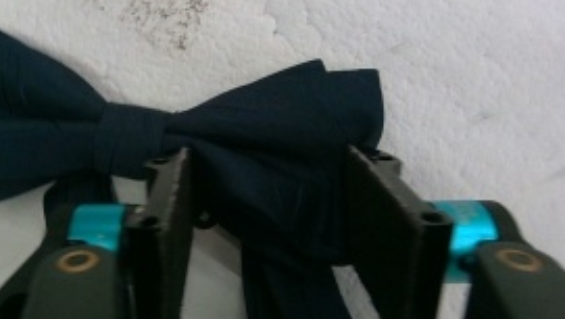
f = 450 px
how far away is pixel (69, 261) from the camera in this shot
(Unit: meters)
0.063 meters
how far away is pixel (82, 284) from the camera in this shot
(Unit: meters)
0.058 meters
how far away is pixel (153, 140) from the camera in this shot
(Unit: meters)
0.097 meters
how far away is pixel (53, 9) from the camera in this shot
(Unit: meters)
0.125 meters
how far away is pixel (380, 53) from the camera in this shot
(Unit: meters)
0.123 meters
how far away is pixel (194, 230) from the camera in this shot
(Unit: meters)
0.100 meters
